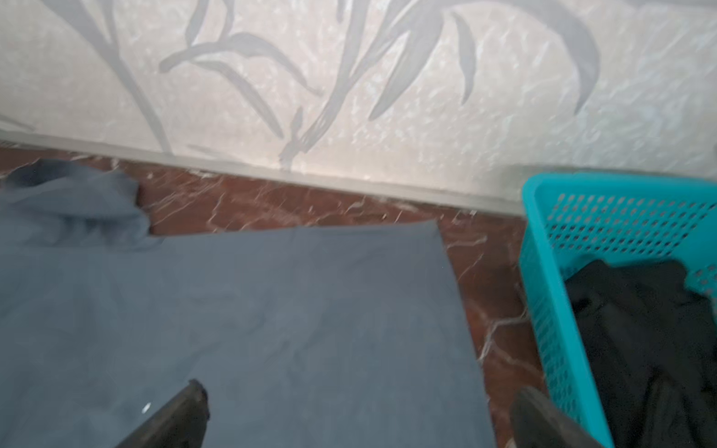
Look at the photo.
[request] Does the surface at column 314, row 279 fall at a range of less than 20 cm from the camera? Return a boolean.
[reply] false
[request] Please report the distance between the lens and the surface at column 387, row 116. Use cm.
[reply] The surface at column 387, row 116 appears at a camera distance of 40.6 cm.
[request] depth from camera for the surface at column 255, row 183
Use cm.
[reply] In this image, the depth of the surface at column 255, row 183 is roughly 46.6 cm.
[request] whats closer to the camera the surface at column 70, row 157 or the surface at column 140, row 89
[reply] The surface at column 70, row 157 and the surface at column 140, row 89 differ in depth, and the closer of them is the surface at column 140, row 89.
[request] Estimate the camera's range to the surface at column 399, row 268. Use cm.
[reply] The depth of the surface at column 399, row 268 is 38.9 cm.
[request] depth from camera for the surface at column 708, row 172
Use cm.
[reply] The surface at column 708, row 172 sits 39.6 cm from the camera.
